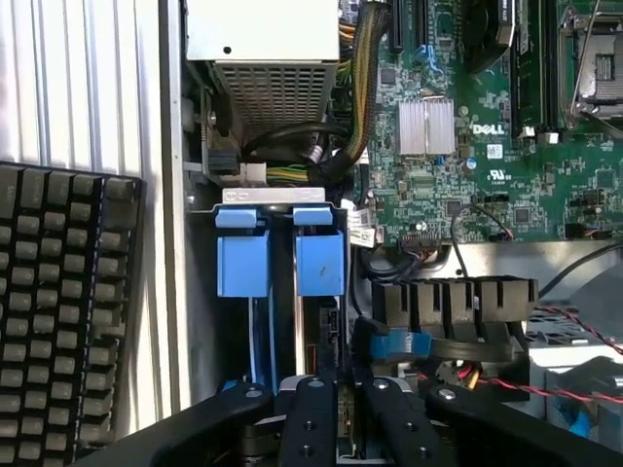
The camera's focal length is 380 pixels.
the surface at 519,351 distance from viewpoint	232 mm.
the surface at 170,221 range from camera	151 mm.
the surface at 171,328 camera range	151 mm.
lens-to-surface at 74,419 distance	286 mm.
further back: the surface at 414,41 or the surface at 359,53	The surface at 414,41.
